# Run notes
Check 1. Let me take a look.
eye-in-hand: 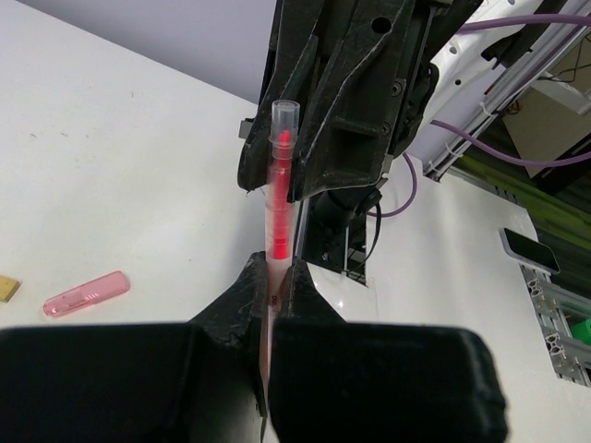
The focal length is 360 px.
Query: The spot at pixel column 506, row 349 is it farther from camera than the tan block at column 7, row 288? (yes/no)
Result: Yes
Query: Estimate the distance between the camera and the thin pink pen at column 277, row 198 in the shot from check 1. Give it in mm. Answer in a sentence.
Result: The z-distance from the camera to the thin pink pen at column 277, row 198 in the shot from check 1 is 121 mm.
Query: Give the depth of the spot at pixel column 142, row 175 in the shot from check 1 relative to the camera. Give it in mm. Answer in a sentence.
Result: The range from the camera to the spot at pixel column 142, row 175 in the shot from check 1 is 534 mm.
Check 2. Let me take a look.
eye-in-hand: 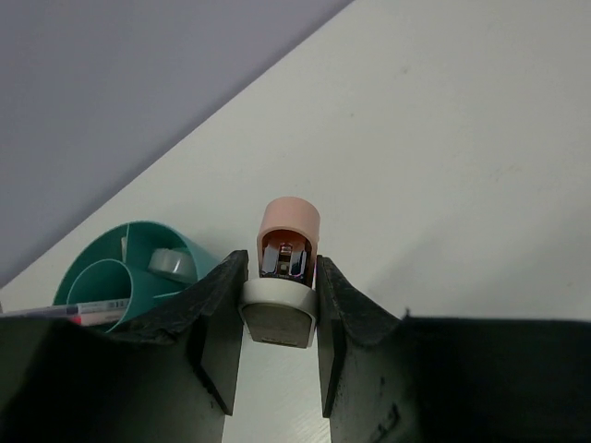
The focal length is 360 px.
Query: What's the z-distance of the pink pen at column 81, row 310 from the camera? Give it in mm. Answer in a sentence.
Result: The scene depth at the pink pen at column 81, row 310 is 275 mm.
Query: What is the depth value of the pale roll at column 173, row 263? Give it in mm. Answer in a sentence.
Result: The distance from the camera to the pale roll at column 173, row 263 is 318 mm.
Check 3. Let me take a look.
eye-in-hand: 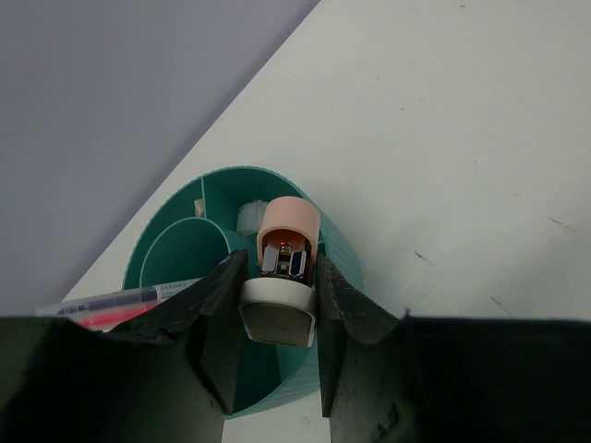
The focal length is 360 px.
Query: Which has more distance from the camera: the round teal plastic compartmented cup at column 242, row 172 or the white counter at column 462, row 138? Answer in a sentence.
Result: Of the white counter at column 462, row 138 and the round teal plastic compartmented cup at column 242, row 172, the camera is farther from the white counter.
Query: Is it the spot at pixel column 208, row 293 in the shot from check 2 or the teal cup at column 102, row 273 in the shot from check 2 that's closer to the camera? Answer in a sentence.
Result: Checking the spot at pixel column 208, row 293 in the shot from check 2 against the teal cup at column 102, row 273 in the shot from check 2, the one with less depth is the spot at pixel column 208, row 293 in the shot from check 2.
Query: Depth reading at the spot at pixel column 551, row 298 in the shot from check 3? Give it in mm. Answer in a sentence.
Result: The camera is separated from the spot at pixel column 551, row 298 in the shot from check 3 by 216 mm.
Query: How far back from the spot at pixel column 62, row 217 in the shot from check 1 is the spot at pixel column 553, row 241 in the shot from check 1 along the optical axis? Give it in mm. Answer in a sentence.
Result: Relative to the camera, the spot at pixel column 553, row 241 in the shot from check 1 is deeper than the spot at pixel column 62, row 217 in the shot from check 1 by 2161 mm.
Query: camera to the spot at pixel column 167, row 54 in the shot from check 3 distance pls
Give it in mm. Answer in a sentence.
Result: The scene depth at the spot at pixel column 167, row 54 in the shot from check 3 is 334 mm.
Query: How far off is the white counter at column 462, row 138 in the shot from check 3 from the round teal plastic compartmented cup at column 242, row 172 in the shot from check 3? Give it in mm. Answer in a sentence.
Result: The 3D distance between the round teal plastic compartmented cup at column 242, row 172 in the shot from check 3 and the white counter at column 462, row 138 in the shot from check 3 comes to 167 mm.
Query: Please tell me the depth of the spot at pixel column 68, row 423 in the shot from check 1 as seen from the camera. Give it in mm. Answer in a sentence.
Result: The spot at pixel column 68, row 423 in the shot from check 1 lies at roughly 29 mm from the camera.
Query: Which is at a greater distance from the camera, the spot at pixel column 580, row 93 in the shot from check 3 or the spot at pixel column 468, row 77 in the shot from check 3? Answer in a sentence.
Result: Of the pair the spot at pixel column 580, row 93 in the shot from check 3 and the spot at pixel column 468, row 77 in the shot from check 3, the one farther out is the spot at pixel column 468, row 77 in the shot from check 3.
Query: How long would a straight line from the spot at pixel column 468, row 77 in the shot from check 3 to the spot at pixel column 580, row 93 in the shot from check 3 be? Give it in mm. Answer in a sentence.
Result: The direct distance between the spot at pixel column 468, row 77 in the shot from check 3 and the spot at pixel column 580, row 93 in the shot from check 3 works out to 76 mm.
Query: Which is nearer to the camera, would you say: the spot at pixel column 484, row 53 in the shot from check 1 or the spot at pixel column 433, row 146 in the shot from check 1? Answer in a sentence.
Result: Between the spot at pixel column 433, row 146 in the shot from check 1 and the spot at pixel column 484, row 53 in the shot from check 1, the nearer to the camera turns out to be the spot at pixel column 484, row 53 in the shot from check 1.
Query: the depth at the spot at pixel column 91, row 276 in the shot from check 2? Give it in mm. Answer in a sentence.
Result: The spot at pixel column 91, row 276 in the shot from check 2 is at a depth of 294 mm.
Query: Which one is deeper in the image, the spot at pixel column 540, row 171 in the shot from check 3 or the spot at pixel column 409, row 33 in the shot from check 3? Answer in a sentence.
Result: Checking the spot at pixel column 409, row 33 in the shot from check 3 against the spot at pixel column 540, row 171 in the shot from check 3, the farther from the camera turns out to be the spot at pixel column 409, row 33 in the shot from check 3.
